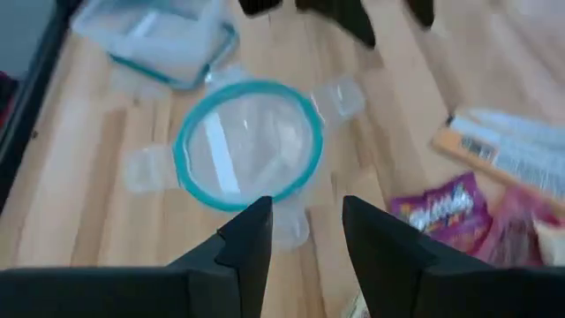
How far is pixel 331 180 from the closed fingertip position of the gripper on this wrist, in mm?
180

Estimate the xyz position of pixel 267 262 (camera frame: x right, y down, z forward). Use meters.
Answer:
(-0.005, 0.033, 0.093)

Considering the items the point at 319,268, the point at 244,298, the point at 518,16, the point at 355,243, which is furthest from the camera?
the point at 518,16

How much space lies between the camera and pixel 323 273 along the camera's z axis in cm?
24.6

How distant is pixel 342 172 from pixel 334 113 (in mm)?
74

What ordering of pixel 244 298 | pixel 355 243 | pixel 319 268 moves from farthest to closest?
1. pixel 319 268
2. pixel 355 243
3. pixel 244 298

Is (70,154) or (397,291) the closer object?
(397,291)

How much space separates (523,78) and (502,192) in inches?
5.86

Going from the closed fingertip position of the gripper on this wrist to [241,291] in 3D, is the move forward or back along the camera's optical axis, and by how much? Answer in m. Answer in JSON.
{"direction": "back", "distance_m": 0.050}

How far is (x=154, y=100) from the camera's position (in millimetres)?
360

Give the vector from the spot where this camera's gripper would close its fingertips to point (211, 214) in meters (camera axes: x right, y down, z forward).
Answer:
(-0.082, 0.034, 0.173)

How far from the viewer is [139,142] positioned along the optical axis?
1.081 ft

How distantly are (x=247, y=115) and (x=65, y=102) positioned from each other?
25.4 cm

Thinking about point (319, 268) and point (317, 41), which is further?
point (317, 41)

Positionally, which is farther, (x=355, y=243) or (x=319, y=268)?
(x=319, y=268)

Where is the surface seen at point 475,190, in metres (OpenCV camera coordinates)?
(0.171, 0.027, 0.254)

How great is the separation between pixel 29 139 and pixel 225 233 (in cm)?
41.6

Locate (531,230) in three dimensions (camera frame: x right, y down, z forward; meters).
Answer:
(0.203, 0.058, 0.233)

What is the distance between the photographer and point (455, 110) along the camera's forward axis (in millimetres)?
305

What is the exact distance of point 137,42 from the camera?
0.391m

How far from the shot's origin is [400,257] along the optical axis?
0.065m

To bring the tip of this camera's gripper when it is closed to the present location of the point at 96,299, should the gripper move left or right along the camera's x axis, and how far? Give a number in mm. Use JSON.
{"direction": "left", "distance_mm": 33}

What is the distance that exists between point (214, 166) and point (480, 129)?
0.906ft

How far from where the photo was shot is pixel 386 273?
0.239 feet

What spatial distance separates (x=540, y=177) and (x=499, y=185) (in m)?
0.032

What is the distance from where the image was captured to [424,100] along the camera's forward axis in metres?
0.317

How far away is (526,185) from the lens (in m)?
0.250
